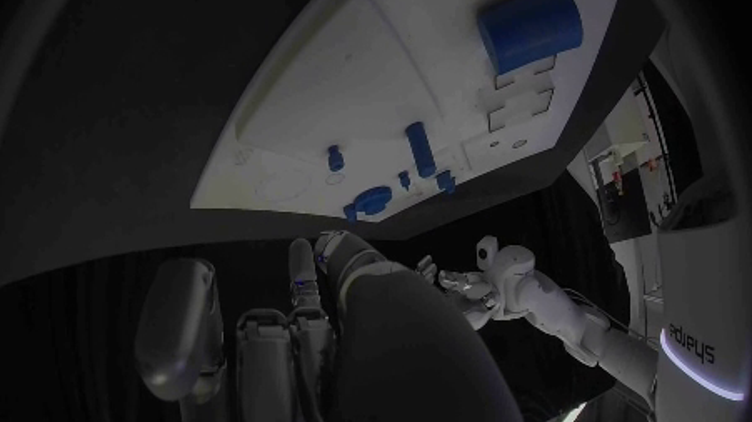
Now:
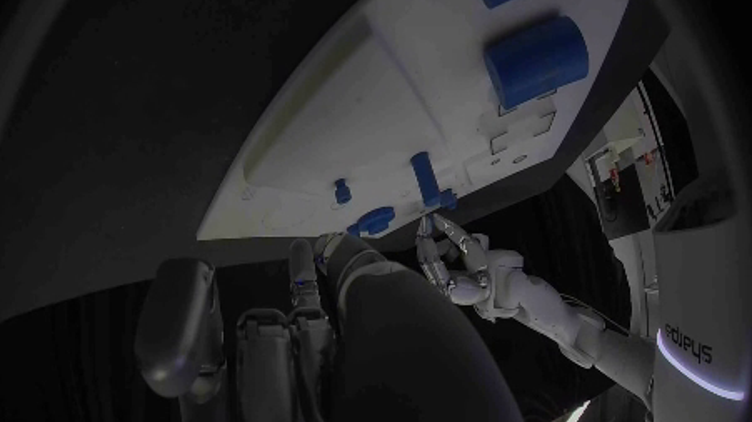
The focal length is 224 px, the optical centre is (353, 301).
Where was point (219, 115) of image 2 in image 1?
[213, 74]
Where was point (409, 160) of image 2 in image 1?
[404, 131]
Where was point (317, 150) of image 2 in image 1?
[309, 111]
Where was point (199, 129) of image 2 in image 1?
[194, 87]
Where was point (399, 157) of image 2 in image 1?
[393, 126]
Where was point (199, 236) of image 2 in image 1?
[192, 203]
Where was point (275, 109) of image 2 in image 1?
[268, 67]
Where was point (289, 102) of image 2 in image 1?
[281, 60]
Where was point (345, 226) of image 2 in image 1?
[342, 205]
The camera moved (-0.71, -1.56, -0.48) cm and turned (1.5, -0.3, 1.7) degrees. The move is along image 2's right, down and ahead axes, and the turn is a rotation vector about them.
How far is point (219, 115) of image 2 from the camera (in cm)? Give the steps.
Same point in image 1: (213, 74)
Lens distortion: too large to triangulate
Depth by eye ≈ 9.2 cm
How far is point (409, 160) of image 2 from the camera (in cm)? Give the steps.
Same point in image 1: (404, 131)
Lens distortion: too large to triangulate
Depth by eye ≈ 17.4 cm
